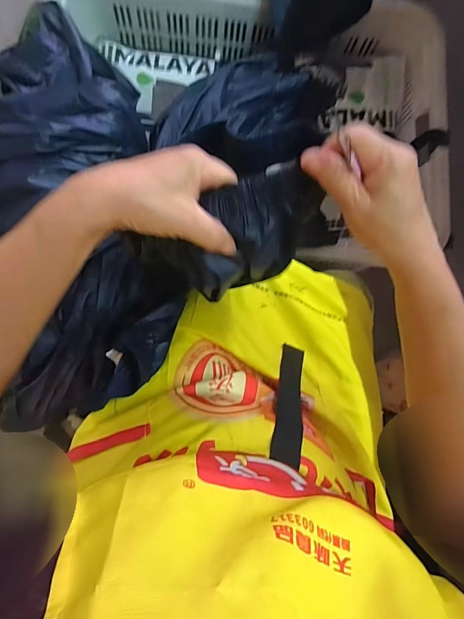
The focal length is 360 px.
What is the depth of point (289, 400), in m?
0.43
